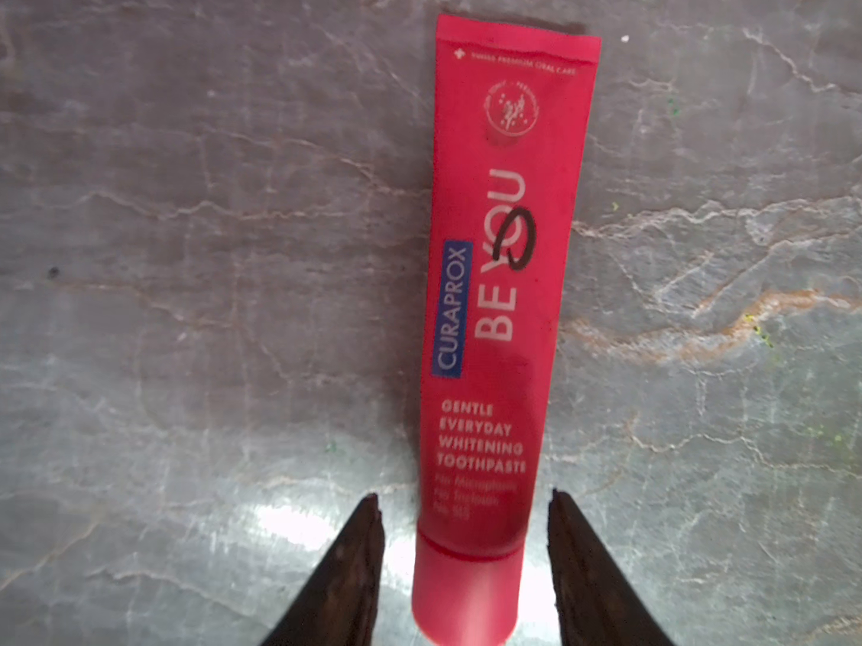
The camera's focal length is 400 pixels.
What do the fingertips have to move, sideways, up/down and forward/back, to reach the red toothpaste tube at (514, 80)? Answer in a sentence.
I'd say 1.3 centimeters right, 8.6 centimeters up and 5.6 centimeters forward.

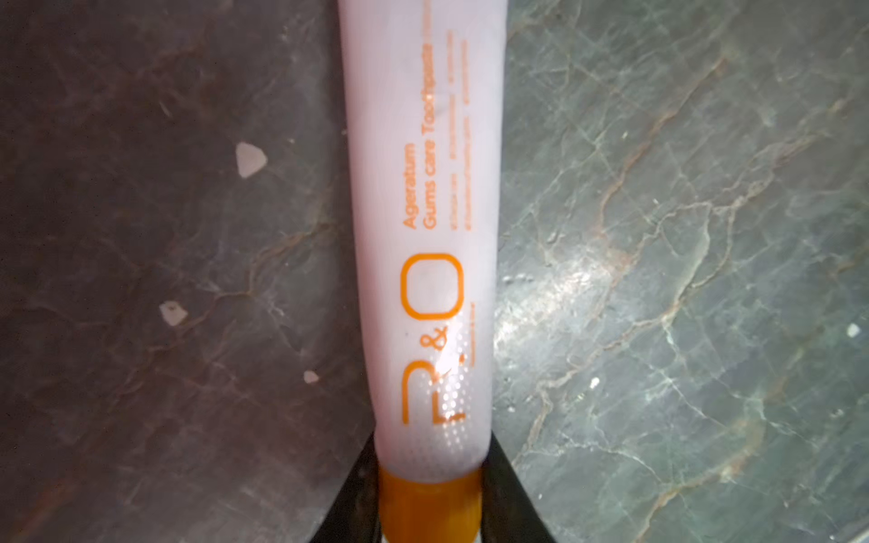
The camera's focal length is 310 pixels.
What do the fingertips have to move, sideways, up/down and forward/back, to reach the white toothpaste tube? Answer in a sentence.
I'd say 0.2 centimeters left, 9.8 centimeters up and 1.9 centimeters forward.

